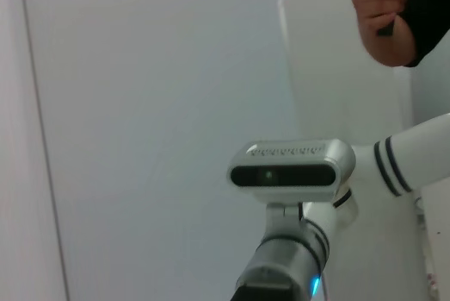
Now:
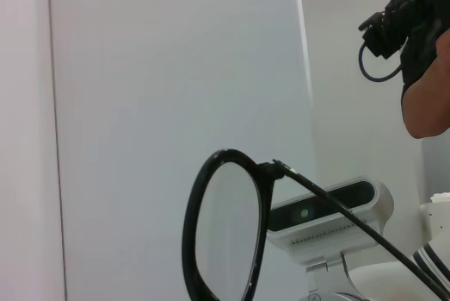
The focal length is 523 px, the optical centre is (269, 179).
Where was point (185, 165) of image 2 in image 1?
[165, 115]
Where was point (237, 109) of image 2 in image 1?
[212, 57]
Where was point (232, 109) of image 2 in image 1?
[207, 56]
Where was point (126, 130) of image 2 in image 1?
[104, 84]
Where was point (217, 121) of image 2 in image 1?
[193, 70]
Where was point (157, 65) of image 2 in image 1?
[129, 15]
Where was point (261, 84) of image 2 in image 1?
[234, 29]
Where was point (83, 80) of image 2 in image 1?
[57, 35]
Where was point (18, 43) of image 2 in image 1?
out of view
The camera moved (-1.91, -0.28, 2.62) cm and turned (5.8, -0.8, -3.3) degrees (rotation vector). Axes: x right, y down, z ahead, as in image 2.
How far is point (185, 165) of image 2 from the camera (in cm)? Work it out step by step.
Match in image 1: (165, 115)
Lens distortion: small
With the camera's turn undone = (165, 115) rotated by (-5.8, 0.8, 3.3) degrees = (176, 163)
Disparity in x = 176 - 185 = -9 px, too small to triangulate
Estimated depth ≈ 80.2 cm
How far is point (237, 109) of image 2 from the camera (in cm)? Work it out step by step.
Match in image 1: (212, 57)
Lens distortion: small
With the camera's turn undone = (212, 57) rotated by (-5.8, 0.8, 3.3) degrees = (226, 109)
Disparity in x = 226 - 237 = -11 px
Pixels from centre = 226 - 269 = -43 px
Depth = (focal length × move right - pixels from centre × move ahead) / disparity = (523 × (-1.91) - (-43) × 2.62) / (-11) = (-998.93 - (-112.66)) / (-11) = -886.27 / (-11) = 80.6 cm
